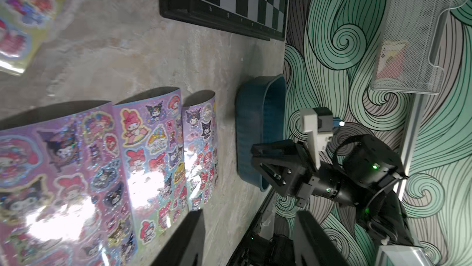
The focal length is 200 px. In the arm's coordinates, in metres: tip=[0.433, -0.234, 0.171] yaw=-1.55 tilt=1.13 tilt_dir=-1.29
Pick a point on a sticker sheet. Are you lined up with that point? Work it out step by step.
Sticker sheet: at (199, 121)
Going straight down, the gripper lands at: (76, 152)
Error right in the picture ≈ 0.156 m
Error up in the picture ≈ -0.021 m, after correcting for the viewing angle (in raw pixels, the point is above the landing spot)
Picture right, in the arm's axes = (cos(yaw), sin(yaw)) = (cos(-1.55), sin(-1.55)) = (0.021, -1.000)
Picture up, in the arm's axes = (-sin(yaw), cos(yaw)) = (1.000, 0.021)
Move = error right × picture right + error up × picture up = 0.156 × (0.021, -1.000) + (-0.021) × (1.000, 0.021) = (-0.018, -0.156) m
Goal = tip + move = (0.433, -0.234) + (-0.018, -0.156) = (0.415, -0.390) m
Distance to move = √((-0.018)² + (-0.156)²) = 0.157 m
Lined up (within 0.02 m)? 0.157 ≥ 0.02, so no
